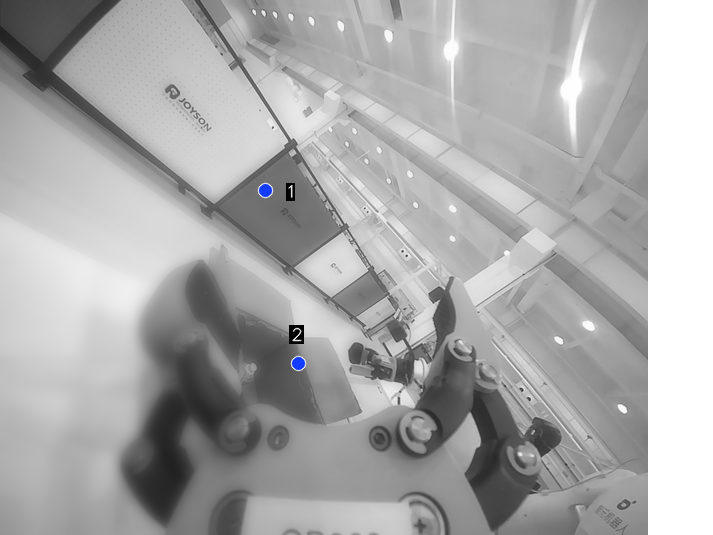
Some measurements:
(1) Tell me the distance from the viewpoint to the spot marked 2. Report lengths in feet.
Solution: 2ft
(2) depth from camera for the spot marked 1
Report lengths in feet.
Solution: 9ft
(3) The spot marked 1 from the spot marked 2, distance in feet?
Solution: 8ft
